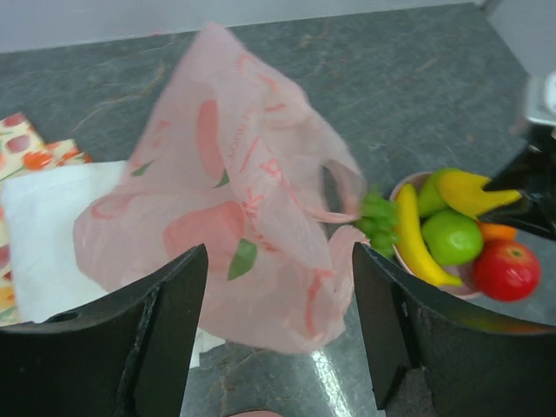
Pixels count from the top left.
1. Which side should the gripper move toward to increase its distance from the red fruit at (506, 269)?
Left.
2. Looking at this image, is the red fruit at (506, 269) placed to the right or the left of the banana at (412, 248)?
Right.
